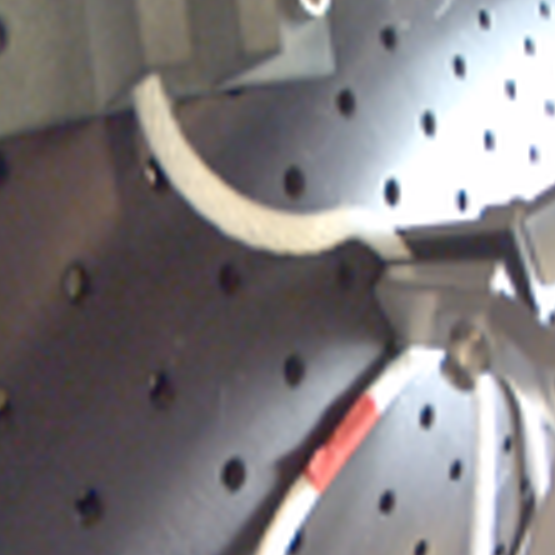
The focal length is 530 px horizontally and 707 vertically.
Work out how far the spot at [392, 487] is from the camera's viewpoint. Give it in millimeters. Roughly 152 mm from the viewpoint.
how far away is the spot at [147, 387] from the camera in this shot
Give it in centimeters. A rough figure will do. Roughly 11 cm.
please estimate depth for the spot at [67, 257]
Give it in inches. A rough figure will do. About 4 in.
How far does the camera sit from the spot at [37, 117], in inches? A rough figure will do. 4 in.
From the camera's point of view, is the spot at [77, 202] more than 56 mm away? Yep.
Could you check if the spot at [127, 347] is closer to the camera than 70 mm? Nope.
